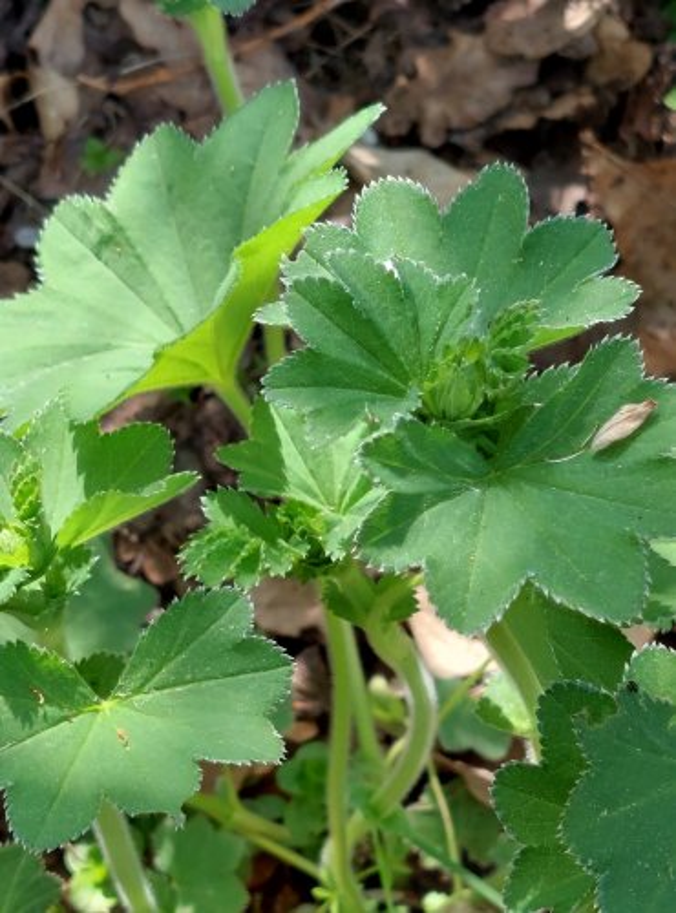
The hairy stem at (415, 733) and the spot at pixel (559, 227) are 108mm apart.
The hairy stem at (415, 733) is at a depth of 376mm.
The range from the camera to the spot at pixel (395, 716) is 444mm.
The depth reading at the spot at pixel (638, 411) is 304mm.
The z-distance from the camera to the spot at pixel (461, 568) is 299mm.
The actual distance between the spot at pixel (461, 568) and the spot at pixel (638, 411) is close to 38mm.
